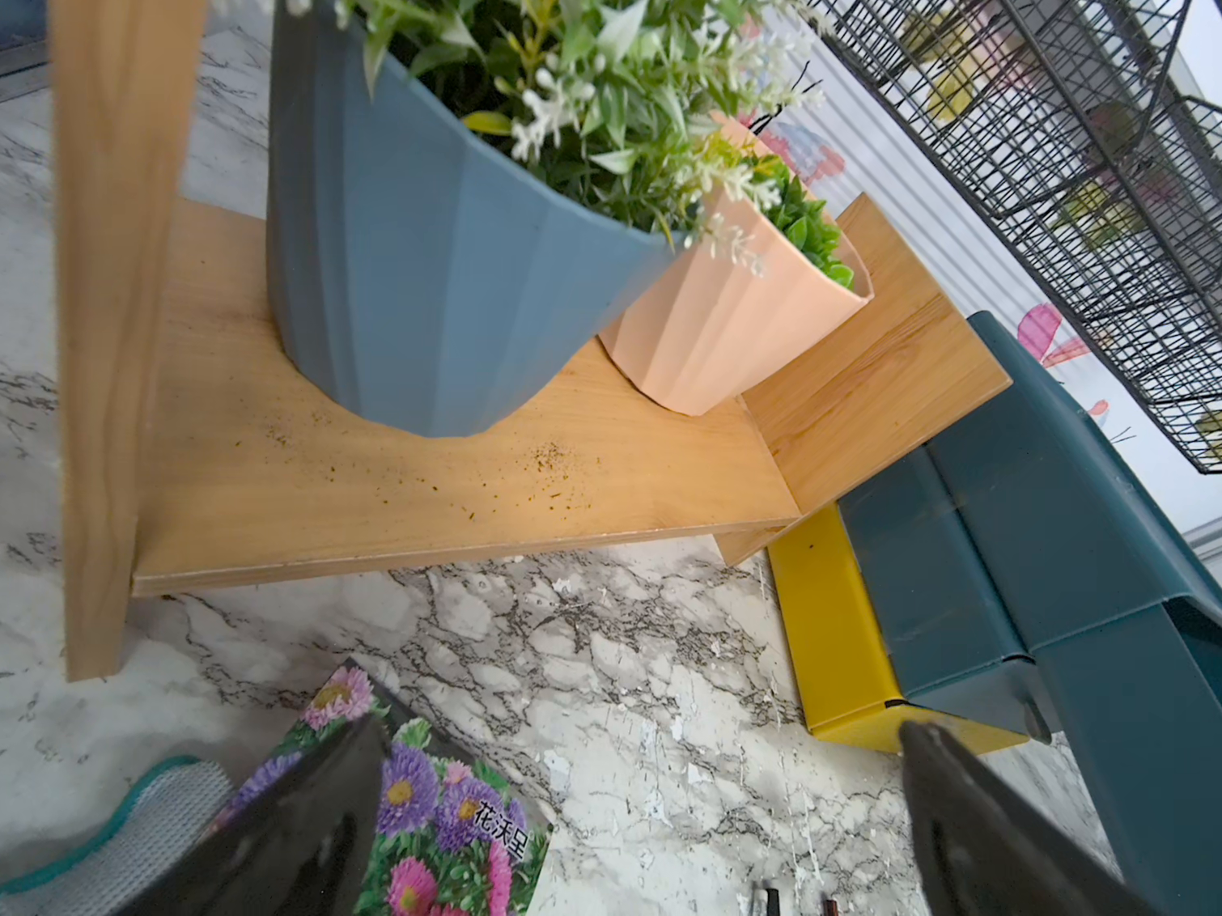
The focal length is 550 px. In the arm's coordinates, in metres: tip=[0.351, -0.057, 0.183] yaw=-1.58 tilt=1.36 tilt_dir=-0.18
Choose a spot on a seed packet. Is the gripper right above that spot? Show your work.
Seed packet: at (443, 820)
Going straight down, the gripper lands at: (341, 911)
Error right in the picture ≈ 0.022 m
Error up in the picture ≈ 0.025 m
Picture right, in the arm's axes = (cos(yaw), sin(yaw)) = (cos(-1.58), sin(-1.58)) = (-0.009, -1.000)
Picture up, in the arm's axes = (-sin(yaw), cos(yaw)) = (1.000, -0.009)
Move = error right · picture right + error up · picture up = 0.022 · (-0.009, -1.000) + 0.025 · (1.000, -0.009) = (0.025, -0.022) m
Goal = tip + move = (0.351, -0.057) + (0.025, -0.022) = (0.376, -0.079) m
Length of the move = √(0.025² + (-0.022)²) = 0.033 m
Lined up (within 0.02 m)? 0.033 ≥ 0.02, so no
